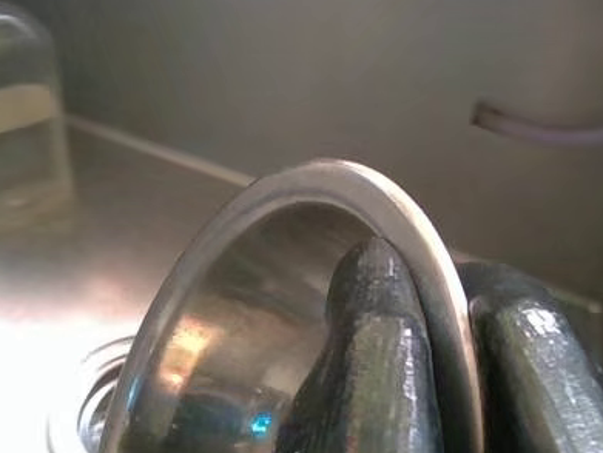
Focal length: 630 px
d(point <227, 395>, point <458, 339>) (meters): 0.104
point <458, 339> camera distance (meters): 0.071
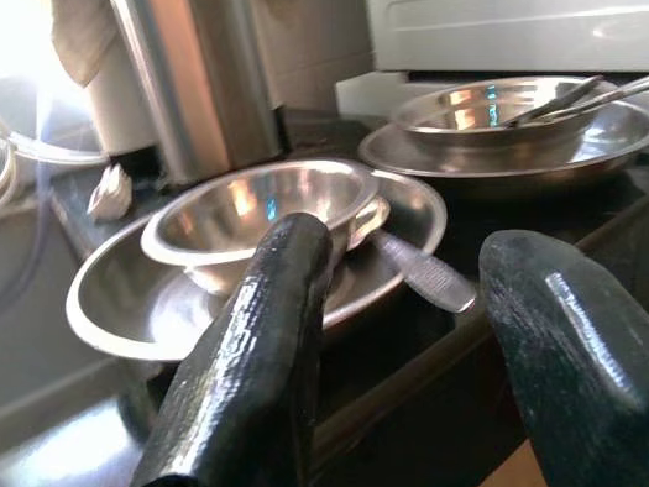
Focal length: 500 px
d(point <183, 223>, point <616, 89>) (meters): 0.278
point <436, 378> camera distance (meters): 0.198
